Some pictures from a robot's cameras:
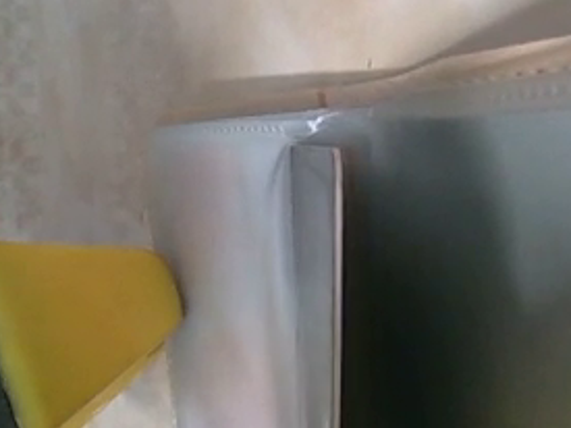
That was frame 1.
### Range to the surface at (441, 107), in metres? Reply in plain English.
0.104 m, roughly.

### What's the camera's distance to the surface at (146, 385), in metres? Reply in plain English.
0.219 m.

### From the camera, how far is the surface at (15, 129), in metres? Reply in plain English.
I'd estimate 0.317 m.

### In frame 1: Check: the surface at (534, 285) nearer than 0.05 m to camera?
No.

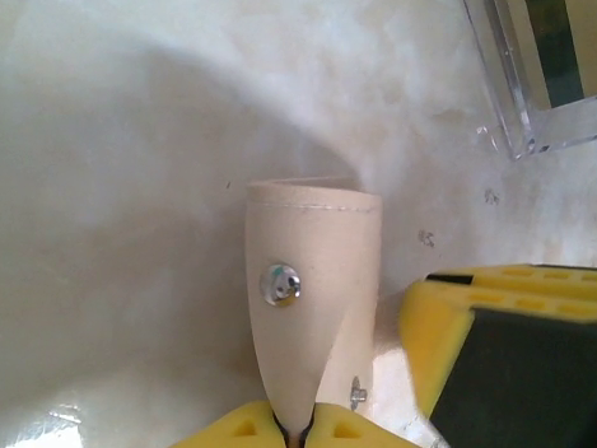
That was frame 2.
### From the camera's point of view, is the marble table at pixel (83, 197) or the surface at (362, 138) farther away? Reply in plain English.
The surface at (362, 138), it's more distant.

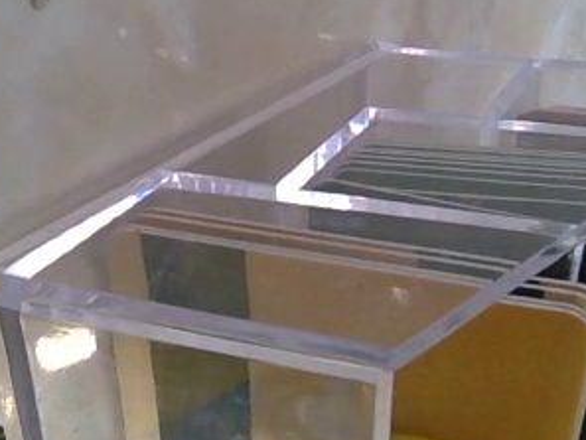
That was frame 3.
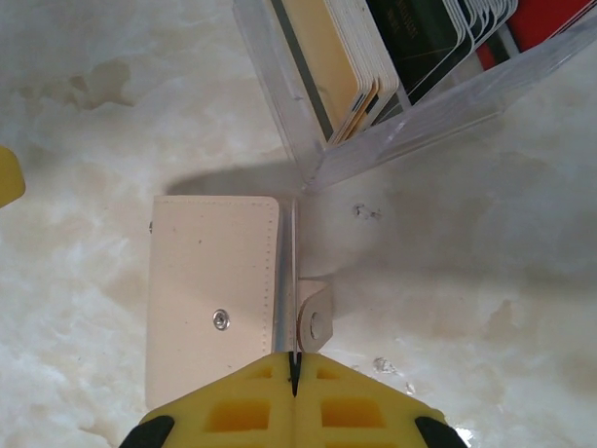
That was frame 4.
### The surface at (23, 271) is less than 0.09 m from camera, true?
No.

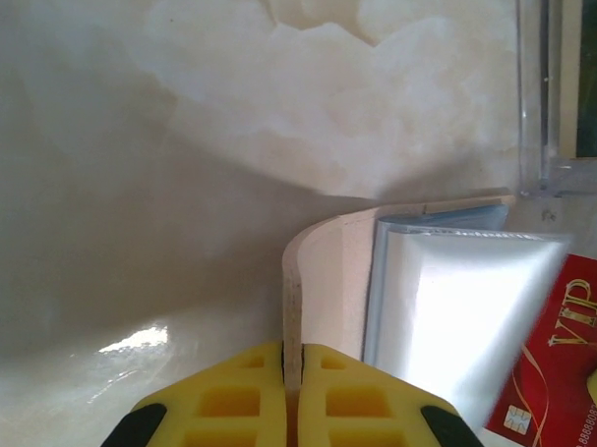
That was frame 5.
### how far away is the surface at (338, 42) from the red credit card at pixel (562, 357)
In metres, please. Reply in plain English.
My estimate is 0.143 m.

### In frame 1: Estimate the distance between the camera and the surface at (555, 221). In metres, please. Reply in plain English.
Depth: 0.089 m.

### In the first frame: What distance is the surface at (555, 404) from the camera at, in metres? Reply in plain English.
Its depth is about 0.090 m.

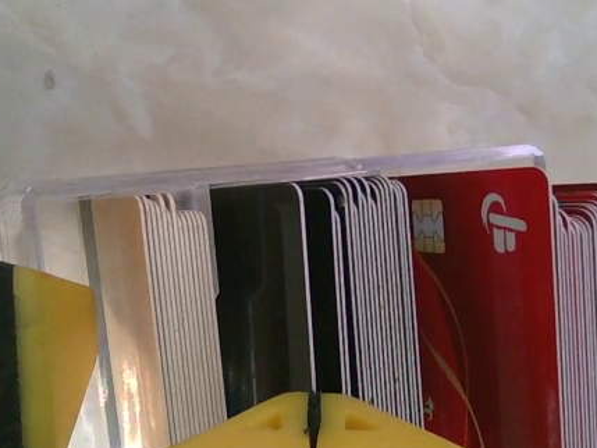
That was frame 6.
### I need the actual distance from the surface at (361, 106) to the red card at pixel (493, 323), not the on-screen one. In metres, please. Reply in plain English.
I get 0.090 m.

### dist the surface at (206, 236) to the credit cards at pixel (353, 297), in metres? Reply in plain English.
~0.029 m

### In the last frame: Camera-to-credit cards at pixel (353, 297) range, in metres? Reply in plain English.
0.093 m.

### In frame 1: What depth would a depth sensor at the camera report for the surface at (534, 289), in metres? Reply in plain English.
I'd say 0.092 m.

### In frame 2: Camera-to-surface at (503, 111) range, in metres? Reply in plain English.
0.220 m from the camera.

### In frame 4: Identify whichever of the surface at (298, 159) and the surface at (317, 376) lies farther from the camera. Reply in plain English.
Probably the surface at (298, 159).

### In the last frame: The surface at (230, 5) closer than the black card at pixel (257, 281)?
No.

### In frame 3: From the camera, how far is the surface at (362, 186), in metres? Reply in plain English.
About 0.110 m.

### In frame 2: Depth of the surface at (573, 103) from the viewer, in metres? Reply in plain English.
Its depth is about 0.216 m.

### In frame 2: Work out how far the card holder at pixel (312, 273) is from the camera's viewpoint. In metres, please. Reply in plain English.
That's 0.098 m.

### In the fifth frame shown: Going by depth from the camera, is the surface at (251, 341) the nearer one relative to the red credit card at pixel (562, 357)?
Yes.

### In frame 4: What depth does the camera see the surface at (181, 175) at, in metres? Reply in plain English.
Close to 0.201 m.

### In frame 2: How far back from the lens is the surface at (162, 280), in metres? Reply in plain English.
The depth is 0.113 m.

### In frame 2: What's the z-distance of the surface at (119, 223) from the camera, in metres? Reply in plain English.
The surface at (119, 223) sits about 0.105 m away.

